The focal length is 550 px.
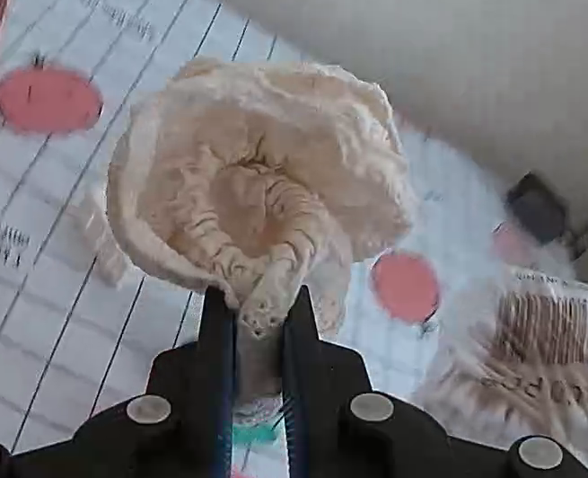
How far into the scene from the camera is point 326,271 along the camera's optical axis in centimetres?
12.9

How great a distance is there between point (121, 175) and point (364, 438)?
0.08m

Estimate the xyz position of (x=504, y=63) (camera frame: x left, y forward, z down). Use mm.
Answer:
(-217, 513, -171)

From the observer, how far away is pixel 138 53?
1.331 feet

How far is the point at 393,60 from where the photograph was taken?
535mm

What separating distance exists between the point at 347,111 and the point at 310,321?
0.05 meters

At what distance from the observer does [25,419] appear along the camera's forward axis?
247mm

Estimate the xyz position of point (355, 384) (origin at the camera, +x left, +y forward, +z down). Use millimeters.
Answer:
(-11, 92, 25)

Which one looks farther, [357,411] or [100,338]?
[100,338]

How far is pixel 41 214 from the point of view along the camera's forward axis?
30.3cm

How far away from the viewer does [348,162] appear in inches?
5.07

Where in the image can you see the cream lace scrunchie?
(252, 173)

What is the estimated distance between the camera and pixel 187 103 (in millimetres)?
123

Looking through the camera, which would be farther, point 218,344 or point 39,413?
point 39,413

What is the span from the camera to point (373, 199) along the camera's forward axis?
13.2 cm

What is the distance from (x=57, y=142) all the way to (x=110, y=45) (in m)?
0.11

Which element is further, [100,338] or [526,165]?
[526,165]

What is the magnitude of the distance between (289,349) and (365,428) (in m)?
0.03
